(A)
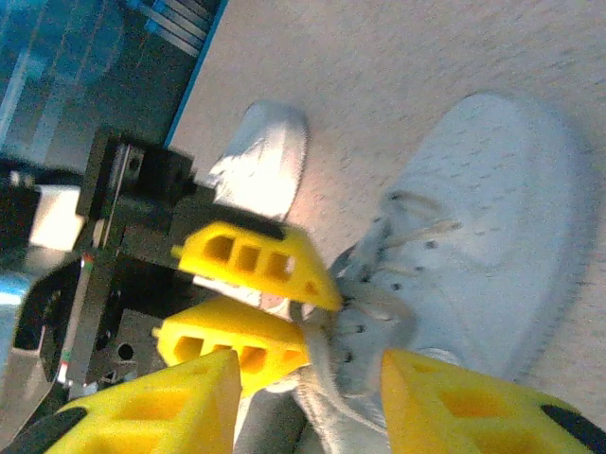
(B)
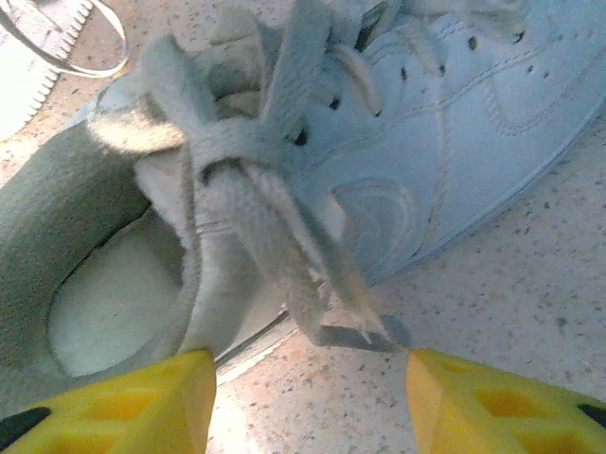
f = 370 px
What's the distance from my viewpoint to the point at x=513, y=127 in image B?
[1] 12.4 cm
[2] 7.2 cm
1
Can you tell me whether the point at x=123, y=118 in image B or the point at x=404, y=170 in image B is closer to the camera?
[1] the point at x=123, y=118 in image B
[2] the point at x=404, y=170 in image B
1
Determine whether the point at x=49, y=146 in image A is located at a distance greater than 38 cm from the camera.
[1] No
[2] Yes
2
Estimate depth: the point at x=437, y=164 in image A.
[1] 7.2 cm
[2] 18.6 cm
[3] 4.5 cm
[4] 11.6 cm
2
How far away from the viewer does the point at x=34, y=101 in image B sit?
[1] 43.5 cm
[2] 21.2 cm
2
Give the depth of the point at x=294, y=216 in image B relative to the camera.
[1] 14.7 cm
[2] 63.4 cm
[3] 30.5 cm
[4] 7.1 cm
4
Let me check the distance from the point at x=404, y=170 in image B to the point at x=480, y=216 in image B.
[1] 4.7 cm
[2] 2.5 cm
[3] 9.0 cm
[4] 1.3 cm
1
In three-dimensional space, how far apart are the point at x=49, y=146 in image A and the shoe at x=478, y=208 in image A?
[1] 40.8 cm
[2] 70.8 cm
2
